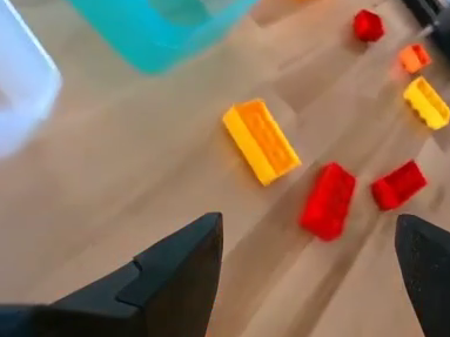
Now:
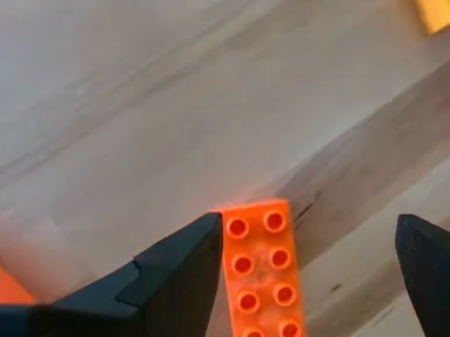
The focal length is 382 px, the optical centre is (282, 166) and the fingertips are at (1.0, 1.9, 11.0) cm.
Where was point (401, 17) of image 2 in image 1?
[242, 178]
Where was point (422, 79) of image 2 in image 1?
[265, 214]
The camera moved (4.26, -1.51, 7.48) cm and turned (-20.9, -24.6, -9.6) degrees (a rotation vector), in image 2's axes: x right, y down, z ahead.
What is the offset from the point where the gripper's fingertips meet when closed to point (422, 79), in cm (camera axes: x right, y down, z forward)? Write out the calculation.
In image 1: (265, 214)
Lens distortion: small
Without the rotation = (265, 214) rotated by (20.9, 24.6, 9.6) degrees = (443, 80)
Disparity in x = 443 - 422 = 21 px
Pixels from centre = 443 - 282 = 161 px
Depth = (focal length * move right - pixels from centre * move ahead) / disparity = (382 * 4.26 - 161 * 7.48) / 21 = (1627.32 - 1204.28) / 21 = 423.04 / 21 = 20.1 cm
Right of the camera = (x - centre x) * depth / focal length = (422 - 282) * 20.1 / 382 = 7.4 cm
Down from the camera = (y - centre y) * depth / focal length = (79 - 166) * 20.1 / 382 = -4.6 cm
From the fingertips = (right, down, depth) - fingertips = (7.4, -4.6, 20.1) - (1.0, 1.9, 11.0) = (6.4, -6.5, 9.1) cm
If I closed now, would that point be between the fingertips? no
